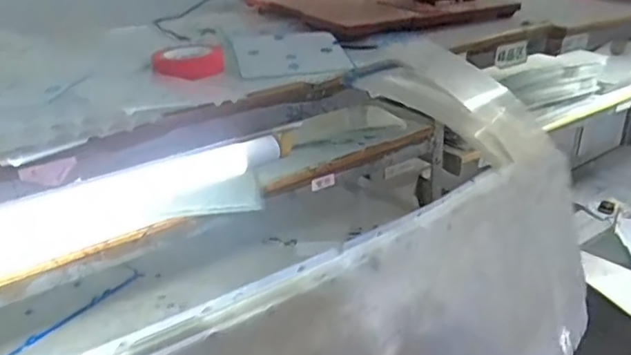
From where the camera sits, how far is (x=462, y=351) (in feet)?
0.728

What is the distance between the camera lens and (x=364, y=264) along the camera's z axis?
18.2 cm

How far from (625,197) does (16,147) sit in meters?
1.757

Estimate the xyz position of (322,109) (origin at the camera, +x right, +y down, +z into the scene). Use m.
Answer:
(0.006, -0.063, 0.498)

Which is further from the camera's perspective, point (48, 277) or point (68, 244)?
point (68, 244)

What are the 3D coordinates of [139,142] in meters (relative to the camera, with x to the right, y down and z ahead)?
(-0.132, -0.026, 0.405)

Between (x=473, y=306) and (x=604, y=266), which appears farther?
(x=604, y=266)

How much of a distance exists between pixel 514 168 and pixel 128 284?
71.2 centimetres

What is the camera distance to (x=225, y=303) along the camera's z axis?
0.570 feet

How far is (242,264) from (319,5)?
1.536 ft

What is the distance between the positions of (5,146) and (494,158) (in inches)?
11.75

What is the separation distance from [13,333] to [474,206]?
29.38 inches

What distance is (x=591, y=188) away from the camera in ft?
5.733

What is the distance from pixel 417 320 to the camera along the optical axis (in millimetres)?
200

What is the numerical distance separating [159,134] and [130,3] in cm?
60.2

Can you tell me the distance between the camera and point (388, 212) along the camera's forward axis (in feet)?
3.225

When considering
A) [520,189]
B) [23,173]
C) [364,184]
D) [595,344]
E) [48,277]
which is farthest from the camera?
[364,184]

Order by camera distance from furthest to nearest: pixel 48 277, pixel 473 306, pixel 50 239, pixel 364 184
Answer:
pixel 364 184
pixel 50 239
pixel 48 277
pixel 473 306

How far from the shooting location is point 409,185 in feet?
4.218

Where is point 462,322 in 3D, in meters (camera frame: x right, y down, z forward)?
(0.060, 0.060, 0.220)

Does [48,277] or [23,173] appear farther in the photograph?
[48,277]

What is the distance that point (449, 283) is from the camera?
211 mm

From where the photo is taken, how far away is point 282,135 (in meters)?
0.512
